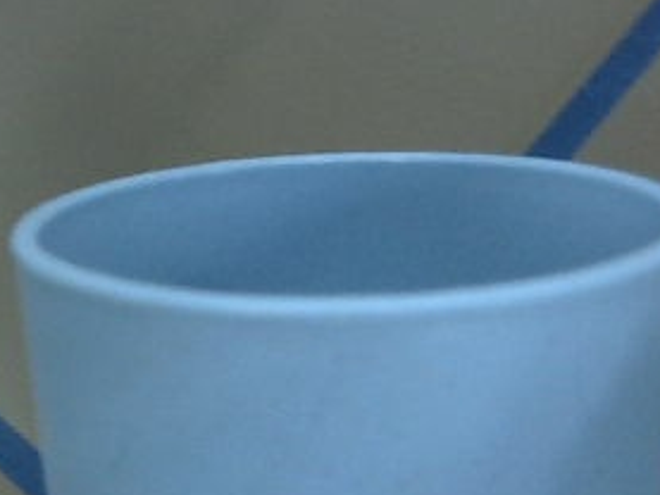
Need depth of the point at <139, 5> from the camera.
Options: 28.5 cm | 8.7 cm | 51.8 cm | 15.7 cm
28.5 cm
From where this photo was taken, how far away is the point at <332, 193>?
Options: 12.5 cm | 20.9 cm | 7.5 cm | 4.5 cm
20.9 cm
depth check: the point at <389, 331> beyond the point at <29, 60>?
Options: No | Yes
No
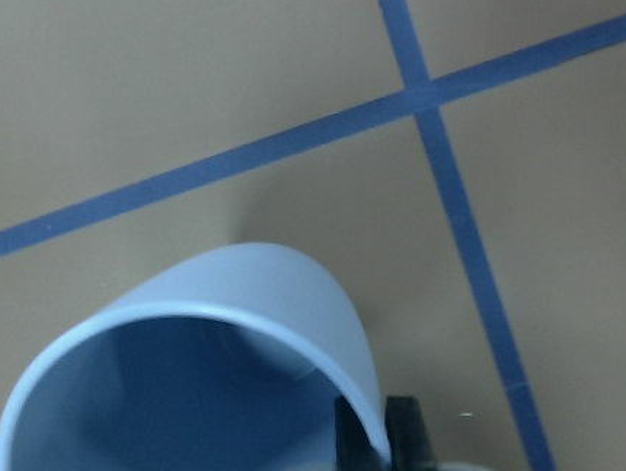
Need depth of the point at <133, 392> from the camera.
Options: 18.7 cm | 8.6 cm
18.7 cm
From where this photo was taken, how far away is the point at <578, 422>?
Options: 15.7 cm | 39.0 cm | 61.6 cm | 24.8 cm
24.8 cm
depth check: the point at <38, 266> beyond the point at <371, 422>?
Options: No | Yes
Yes
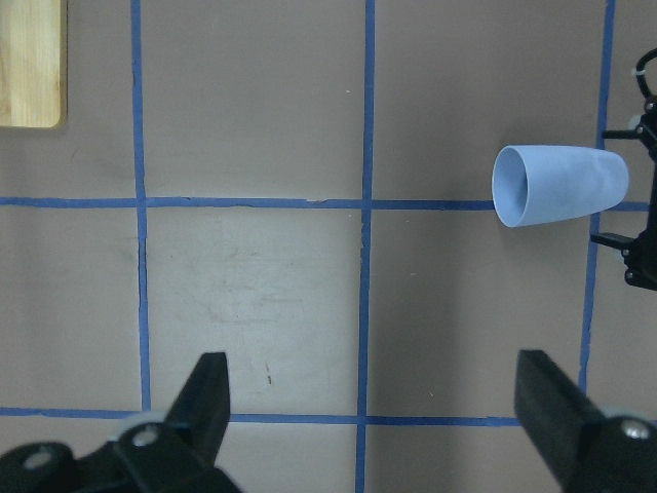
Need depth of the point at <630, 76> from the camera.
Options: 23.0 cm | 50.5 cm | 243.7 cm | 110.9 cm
50.5 cm
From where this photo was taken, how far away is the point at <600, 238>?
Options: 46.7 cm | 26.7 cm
46.7 cm
